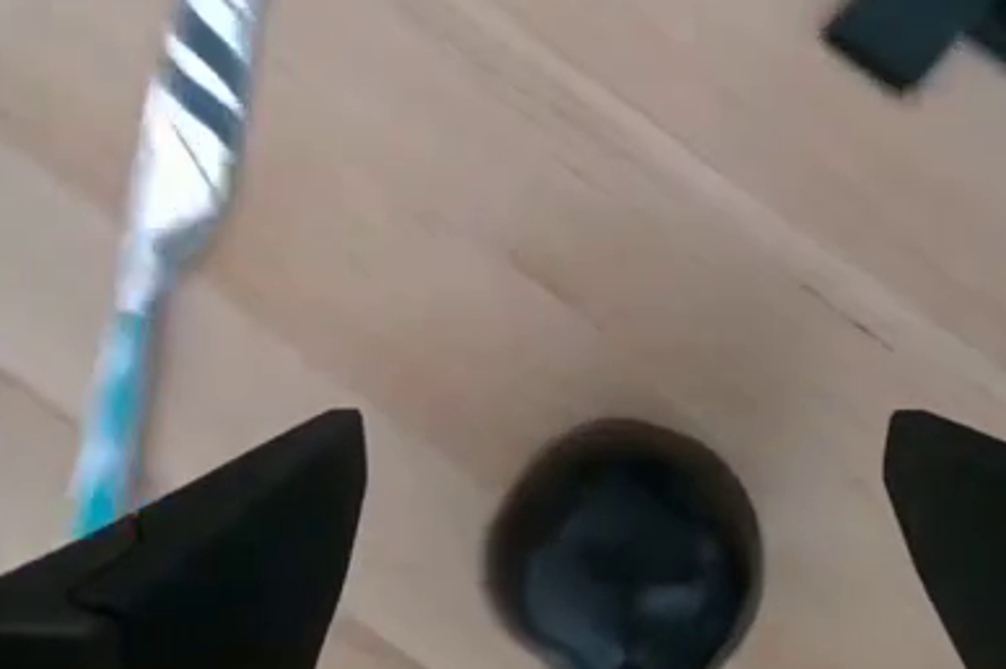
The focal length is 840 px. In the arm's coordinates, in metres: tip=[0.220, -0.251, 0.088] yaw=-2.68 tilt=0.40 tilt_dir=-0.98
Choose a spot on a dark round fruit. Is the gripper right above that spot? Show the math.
Dark round fruit: pixel (626, 556)
Spot straight below the gripper: (623, 408)
Gap right in the image ≈ -0.001 m
Gap up in the image ≈ -0.024 m
Image right, in the arm's axes = (cos(yaw), sin(yaw)) = (cos(-2.68), sin(-2.68)) = (-0.895, -0.445)
Image up, in the arm's axes = (-sin(yaw), cos(yaw)) = (0.445, -0.895)
Move = gap right × image right + gap up × image up = -0.001 × (-0.895, -0.445) + (-0.024) × (0.445, -0.895) = (-0.010, 0.022) m
New position = tip + move = (0.220, -0.251) + (-0.010, 0.022) = (0.210, -0.229) m
Distance to move = √((-0.010)² + 0.022²) = 0.024 m
Lined up (within 0.02 m)? 0.024 ≥ 0.02, so no
